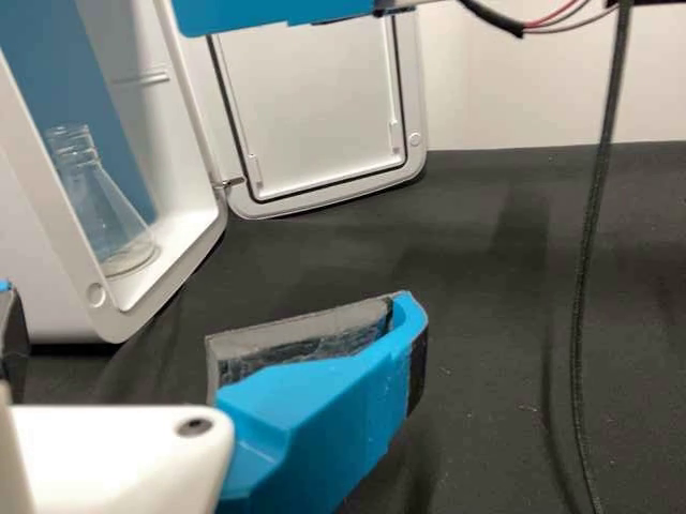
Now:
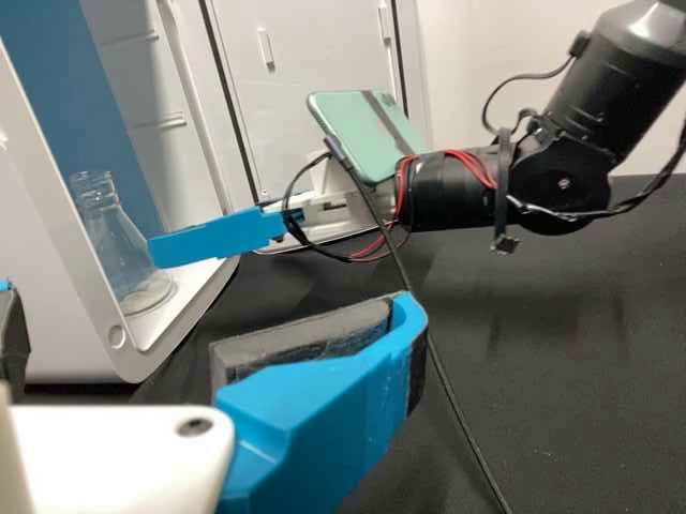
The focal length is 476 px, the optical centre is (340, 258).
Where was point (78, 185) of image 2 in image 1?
[55, 140]
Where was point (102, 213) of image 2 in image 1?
[80, 170]
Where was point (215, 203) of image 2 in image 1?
[199, 160]
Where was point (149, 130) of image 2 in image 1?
[130, 85]
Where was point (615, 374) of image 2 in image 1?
[605, 334]
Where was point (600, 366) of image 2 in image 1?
[590, 327]
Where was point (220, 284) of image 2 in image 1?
[204, 249]
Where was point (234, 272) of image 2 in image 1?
[219, 239]
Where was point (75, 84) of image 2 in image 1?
[50, 32]
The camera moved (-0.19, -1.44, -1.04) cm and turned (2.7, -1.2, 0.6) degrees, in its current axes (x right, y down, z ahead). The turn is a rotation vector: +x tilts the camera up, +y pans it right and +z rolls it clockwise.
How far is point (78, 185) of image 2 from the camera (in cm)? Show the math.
In image 1: (55, 140)
Lens distortion: small
Without the rotation = (55, 140) rotated by (-2.7, 1.2, -0.6) degrees = (70, 168)
Shift in y = 168 - 185 = -17 px
Pixels from centre = 168 - 258 = -90 px
Depth = (focal length · move down - pixels from centre · move ahead) / shift = (476 · (-1.44) - (-90) · (-1.04)) / (-17) = (-685.44 - 93.6) / (-17) = -779.04 / (-17) = 45.8 cm
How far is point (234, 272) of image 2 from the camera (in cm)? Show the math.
In image 1: (219, 239)
Lens distortion: small
Without the rotation = (219, 239) rotated by (-2.7, 1.2, -0.6) degrees = (230, 263)
Shift in y = 263 - 272 = -9 px, too small to triangulate
Estimated depth ≈ 59.7 cm
